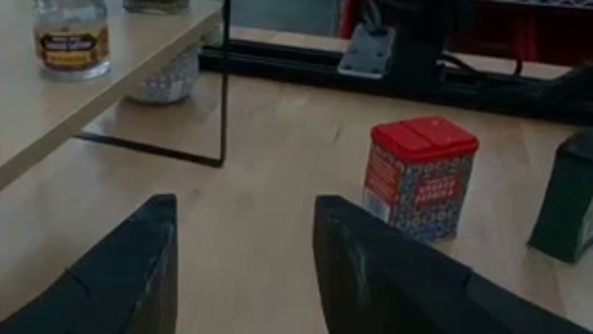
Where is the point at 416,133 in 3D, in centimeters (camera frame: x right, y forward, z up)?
(8.1, 44.6, 2.5)

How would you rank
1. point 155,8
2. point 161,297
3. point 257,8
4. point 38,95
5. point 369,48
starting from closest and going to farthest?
1. point 161,297
2. point 38,95
3. point 155,8
4. point 369,48
5. point 257,8

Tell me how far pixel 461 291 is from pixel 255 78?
663 mm

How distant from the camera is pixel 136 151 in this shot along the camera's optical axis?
1.802 feet

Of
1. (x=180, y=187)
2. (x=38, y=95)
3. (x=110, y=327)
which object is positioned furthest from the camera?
(x=180, y=187)

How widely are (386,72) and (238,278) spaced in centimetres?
36.0

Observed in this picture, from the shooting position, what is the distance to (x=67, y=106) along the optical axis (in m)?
0.290

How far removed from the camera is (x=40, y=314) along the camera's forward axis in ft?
0.205

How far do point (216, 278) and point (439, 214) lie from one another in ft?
0.544

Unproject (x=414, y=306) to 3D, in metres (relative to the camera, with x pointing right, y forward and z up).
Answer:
(0.013, 0.073, -0.015)

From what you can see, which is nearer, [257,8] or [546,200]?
[546,200]

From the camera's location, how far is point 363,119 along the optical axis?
0.648m

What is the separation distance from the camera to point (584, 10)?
1.900 metres

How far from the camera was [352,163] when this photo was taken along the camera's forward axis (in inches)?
22.31

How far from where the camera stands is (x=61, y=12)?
11.94 inches

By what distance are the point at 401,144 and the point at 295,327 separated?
14.1cm

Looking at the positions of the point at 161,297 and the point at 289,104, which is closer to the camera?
the point at 161,297

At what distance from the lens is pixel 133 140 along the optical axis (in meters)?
0.562

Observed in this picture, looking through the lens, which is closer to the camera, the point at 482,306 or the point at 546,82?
the point at 482,306

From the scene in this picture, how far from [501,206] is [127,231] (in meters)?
0.478

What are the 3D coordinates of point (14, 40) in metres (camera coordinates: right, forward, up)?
(-0.181, 0.365, 0.081)

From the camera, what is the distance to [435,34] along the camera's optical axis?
2.190 ft

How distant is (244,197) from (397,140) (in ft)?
0.455
